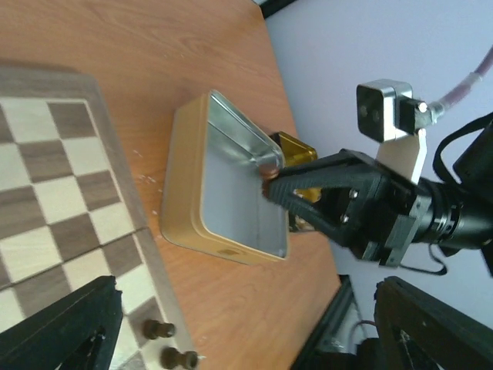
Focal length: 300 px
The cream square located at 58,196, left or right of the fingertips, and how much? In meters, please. Left 0.137m
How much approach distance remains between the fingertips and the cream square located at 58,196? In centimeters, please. 12.1cm
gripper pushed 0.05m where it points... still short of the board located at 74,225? Yes
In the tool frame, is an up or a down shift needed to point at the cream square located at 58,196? Down
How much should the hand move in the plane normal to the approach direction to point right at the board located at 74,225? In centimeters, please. Left 12.8cm; down 4.8cm
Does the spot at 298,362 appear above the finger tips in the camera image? No
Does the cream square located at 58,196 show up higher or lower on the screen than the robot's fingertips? Higher
